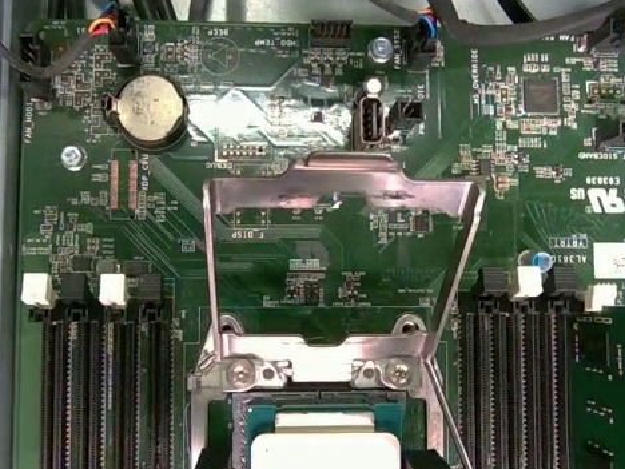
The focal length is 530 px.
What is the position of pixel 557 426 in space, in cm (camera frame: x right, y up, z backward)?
(7.4, -5.8, -15.9)

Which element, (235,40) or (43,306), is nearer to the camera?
(43,306)

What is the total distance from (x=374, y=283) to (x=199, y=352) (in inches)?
2.24

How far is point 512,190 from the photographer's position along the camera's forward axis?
0.170 metres

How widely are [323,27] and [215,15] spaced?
43 millimetres

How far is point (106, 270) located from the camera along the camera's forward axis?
6.10 inches

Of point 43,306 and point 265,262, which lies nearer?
point 43,306

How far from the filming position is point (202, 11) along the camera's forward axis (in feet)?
0.598

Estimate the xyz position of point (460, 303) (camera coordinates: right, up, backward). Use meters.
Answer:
(0.045, -0.021, -0.163)

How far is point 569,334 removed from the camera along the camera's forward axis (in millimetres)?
160

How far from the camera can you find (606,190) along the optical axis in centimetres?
17.3

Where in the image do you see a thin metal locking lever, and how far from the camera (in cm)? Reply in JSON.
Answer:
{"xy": [453, 428], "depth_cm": 15.8}

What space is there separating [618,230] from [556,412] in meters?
0.061

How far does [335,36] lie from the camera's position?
166 millimetres

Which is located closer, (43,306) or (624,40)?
(43,306)

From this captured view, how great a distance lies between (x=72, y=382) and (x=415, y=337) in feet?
0.335

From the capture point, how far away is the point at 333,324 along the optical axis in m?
0.160

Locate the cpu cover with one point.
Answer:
(341, 185)

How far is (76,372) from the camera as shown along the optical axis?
149 mm
